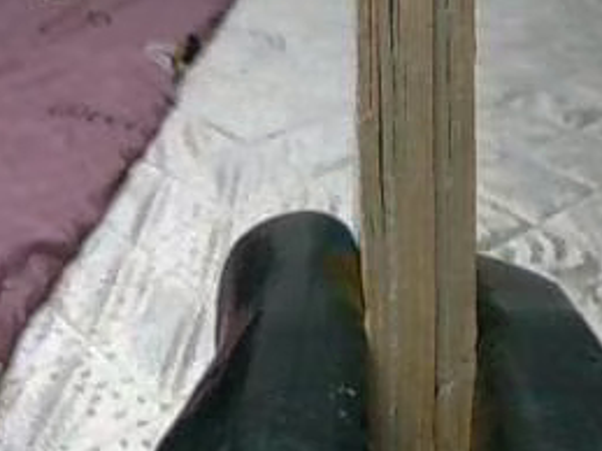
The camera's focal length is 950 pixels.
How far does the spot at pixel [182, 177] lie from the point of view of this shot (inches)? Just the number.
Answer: 35.7
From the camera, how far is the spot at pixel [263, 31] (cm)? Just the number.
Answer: 123.7
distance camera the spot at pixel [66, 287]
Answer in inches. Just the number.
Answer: 29.9
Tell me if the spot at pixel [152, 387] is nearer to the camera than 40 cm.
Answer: No.
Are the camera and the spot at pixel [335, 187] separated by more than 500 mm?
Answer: Yes.
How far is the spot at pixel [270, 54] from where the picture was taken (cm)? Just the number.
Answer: 116.9
